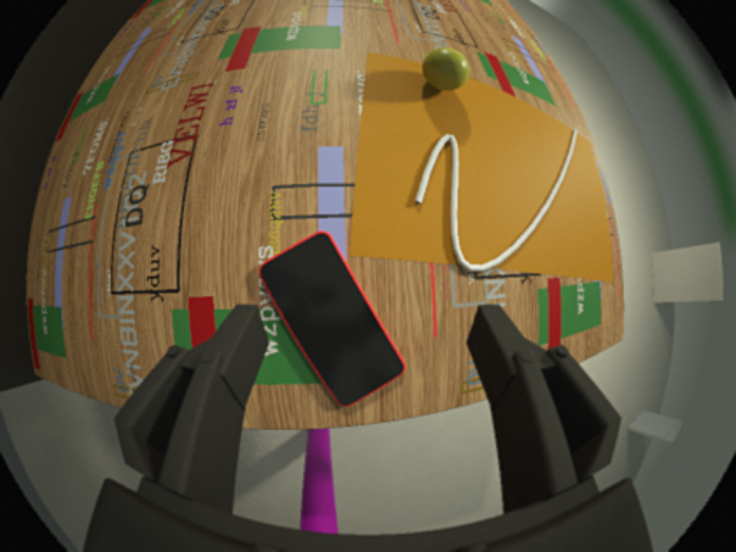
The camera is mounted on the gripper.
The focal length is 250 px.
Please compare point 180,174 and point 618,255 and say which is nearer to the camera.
point 180,174
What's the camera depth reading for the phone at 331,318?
0.199 m
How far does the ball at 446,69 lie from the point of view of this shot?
0.200 m
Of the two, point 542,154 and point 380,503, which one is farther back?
point 380,503
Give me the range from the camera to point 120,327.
0.168 m
